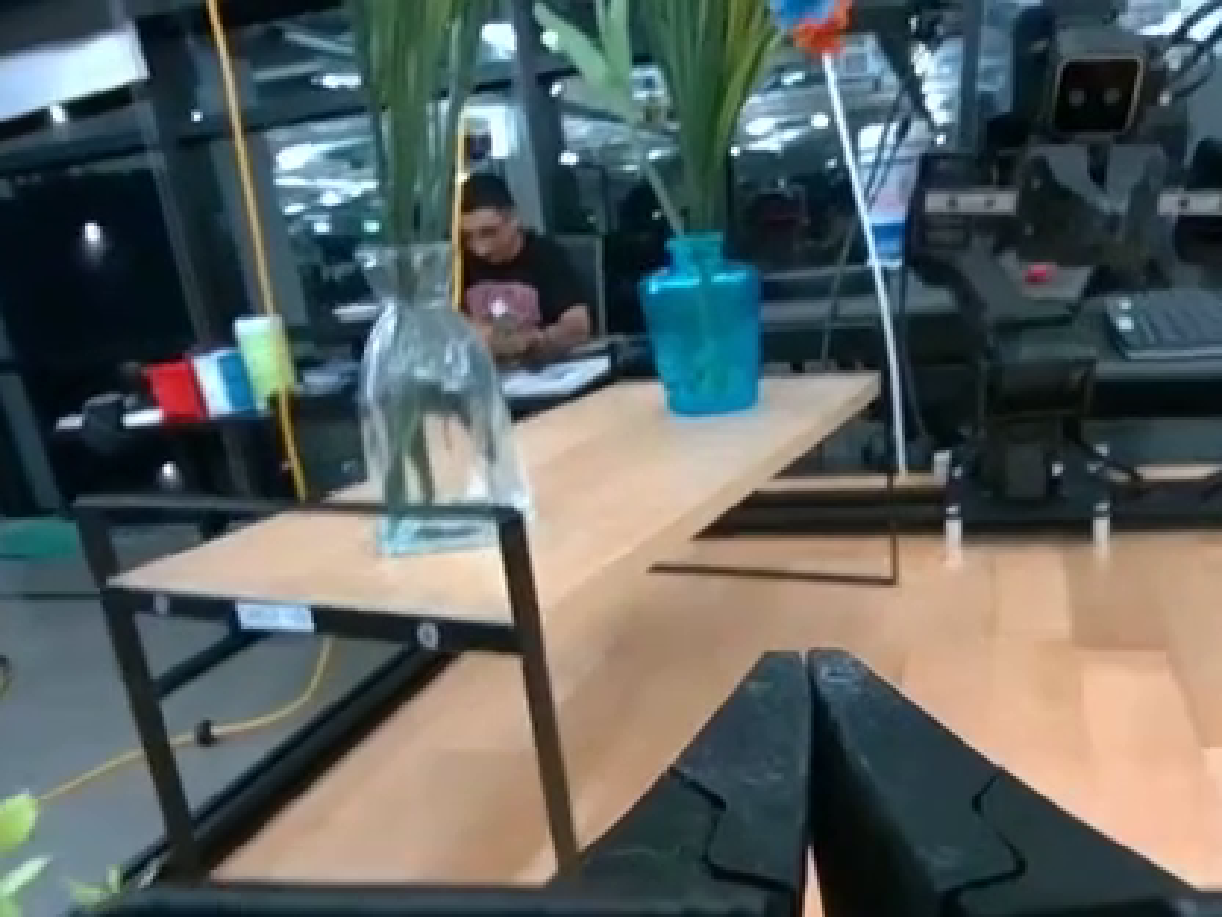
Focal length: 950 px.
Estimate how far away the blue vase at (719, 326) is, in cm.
54.9
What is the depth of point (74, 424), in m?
2.350
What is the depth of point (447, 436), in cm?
35.3
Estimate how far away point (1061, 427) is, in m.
0.728
